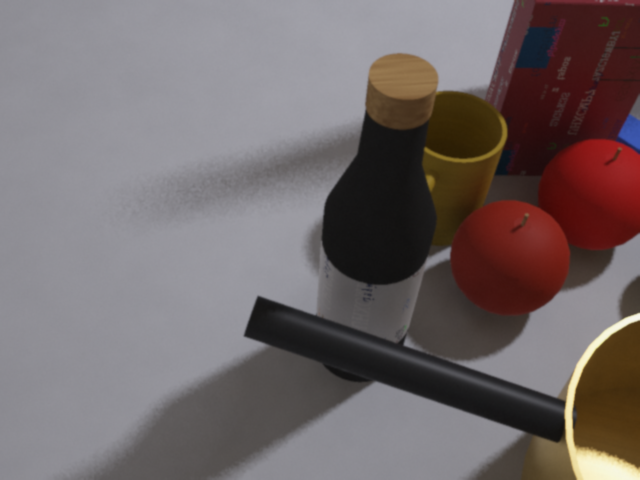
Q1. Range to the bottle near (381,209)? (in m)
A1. approximately 0.351 metres

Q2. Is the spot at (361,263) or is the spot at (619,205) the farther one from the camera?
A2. the spot at (619,205)

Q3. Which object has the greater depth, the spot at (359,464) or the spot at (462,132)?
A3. the spot at (462,132)

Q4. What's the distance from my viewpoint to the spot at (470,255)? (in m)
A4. approximately 0.473 metres

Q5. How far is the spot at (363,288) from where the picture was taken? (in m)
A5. approximately 0.389 metres

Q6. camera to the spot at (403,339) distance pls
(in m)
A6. approximately 0.459 metres

